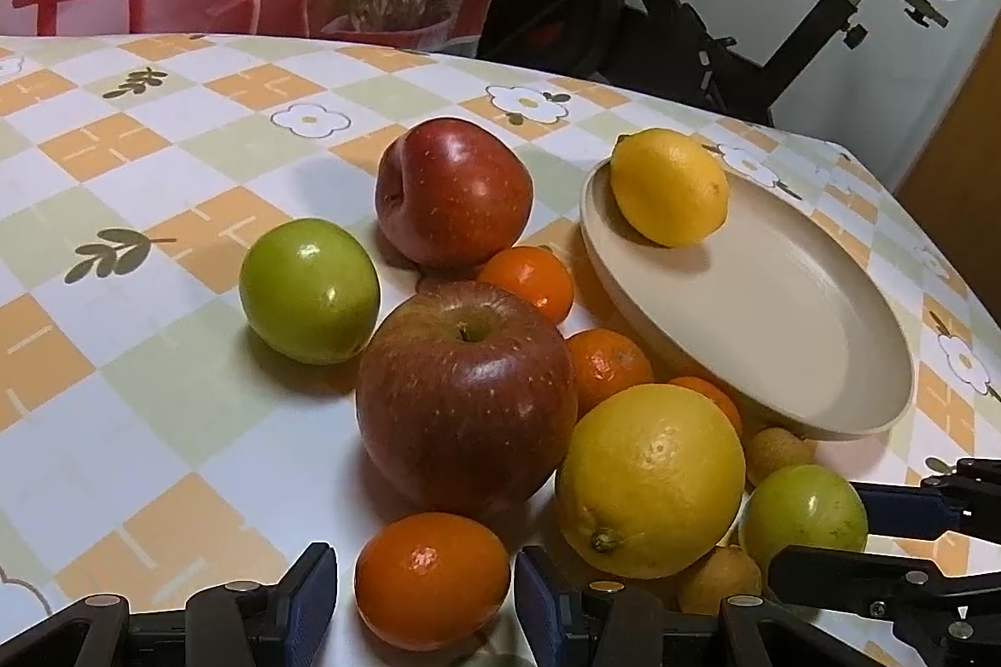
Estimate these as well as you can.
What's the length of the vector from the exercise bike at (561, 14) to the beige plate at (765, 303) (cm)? 117.6cm
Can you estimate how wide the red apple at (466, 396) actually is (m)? 0.060m
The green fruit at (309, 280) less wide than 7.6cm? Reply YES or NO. YES
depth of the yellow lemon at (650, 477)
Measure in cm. 15.7cm
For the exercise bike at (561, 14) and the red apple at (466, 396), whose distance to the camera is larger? The exercise bike
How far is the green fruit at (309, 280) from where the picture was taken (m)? 0.192m
